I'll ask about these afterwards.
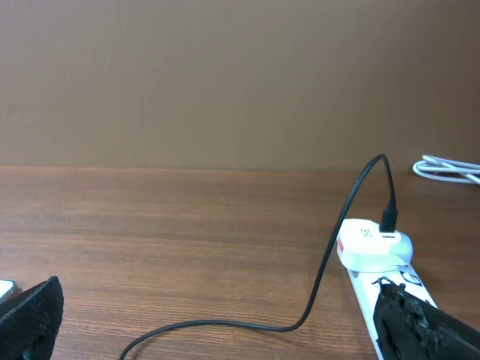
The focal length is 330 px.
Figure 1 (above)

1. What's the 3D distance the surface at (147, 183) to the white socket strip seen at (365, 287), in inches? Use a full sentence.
The estimated distance from the white socket strip seen at (365, 287) to the surface at (147, 183) is 15.8 inches.
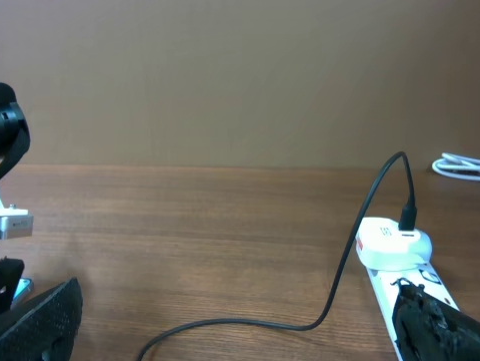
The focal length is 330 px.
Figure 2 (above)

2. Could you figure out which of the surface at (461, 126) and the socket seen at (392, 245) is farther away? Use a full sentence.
Comparing how far the surface at (461, 126) and the socket seen at (392, 245) are from the camera, the farther is the surface at (461, 126).
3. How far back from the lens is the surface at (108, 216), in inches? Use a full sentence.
Relative to the camera, the surface at (108, 216) sits at a depth of 19.2 inches.
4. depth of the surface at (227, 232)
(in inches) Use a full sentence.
The distance from the camera to the surface at (227, 232) is 17.5 inches.
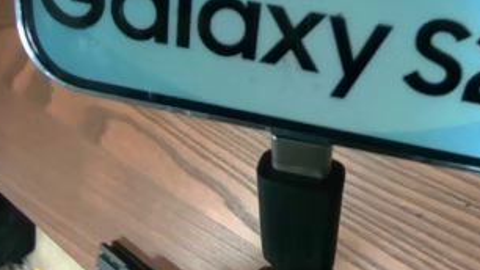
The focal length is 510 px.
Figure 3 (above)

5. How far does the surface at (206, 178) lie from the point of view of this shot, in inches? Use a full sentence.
The surface at (206, 178) appears at a camera distance of 18.9 inches.
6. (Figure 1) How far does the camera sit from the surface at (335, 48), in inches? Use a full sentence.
Seen from the camera, the surface at (335, 48) lies at a depth of 21.6 inches.
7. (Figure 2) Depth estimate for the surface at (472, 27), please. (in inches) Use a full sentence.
The z-distance from the camera to the surface at (472, 27) is 20.1 inches.
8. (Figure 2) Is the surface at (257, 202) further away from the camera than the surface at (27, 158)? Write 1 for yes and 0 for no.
0
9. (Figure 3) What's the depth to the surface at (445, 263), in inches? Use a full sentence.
The range from the camera to the surface at (445, 263) is 13.0 inches.
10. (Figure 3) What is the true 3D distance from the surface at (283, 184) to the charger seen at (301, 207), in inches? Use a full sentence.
The straight-line distance between the surface at (283, 184) and the charger seen at (301, 207) is 0.2 inches.
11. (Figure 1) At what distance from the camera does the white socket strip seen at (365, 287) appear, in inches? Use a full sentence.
The depth of the white socket strip seen at (365, 287) is 12.9 inches.
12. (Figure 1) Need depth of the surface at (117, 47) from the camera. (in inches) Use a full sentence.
The surface at (117, 47) sits 21.6 inches from the camera.
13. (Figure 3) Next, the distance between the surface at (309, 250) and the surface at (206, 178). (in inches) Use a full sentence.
As the crow flies, the surface at (309, 250) to the surface at (206, 178) is 15.6 inches.
